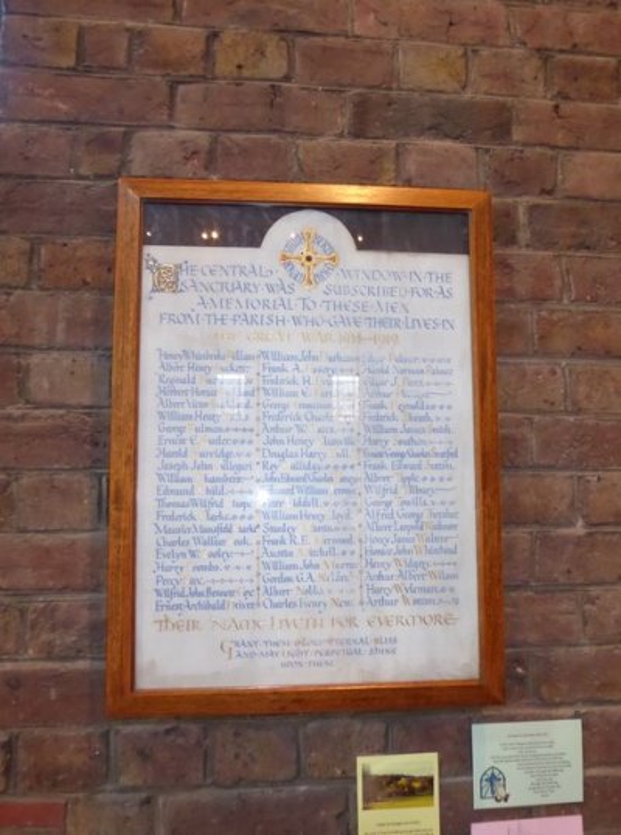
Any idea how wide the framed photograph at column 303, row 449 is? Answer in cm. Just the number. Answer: 49.3
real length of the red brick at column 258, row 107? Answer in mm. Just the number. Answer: 220
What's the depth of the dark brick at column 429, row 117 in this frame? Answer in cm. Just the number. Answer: 147.7
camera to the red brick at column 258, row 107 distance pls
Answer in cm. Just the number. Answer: 144.8
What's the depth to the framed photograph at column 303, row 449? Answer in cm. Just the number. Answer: 139.9
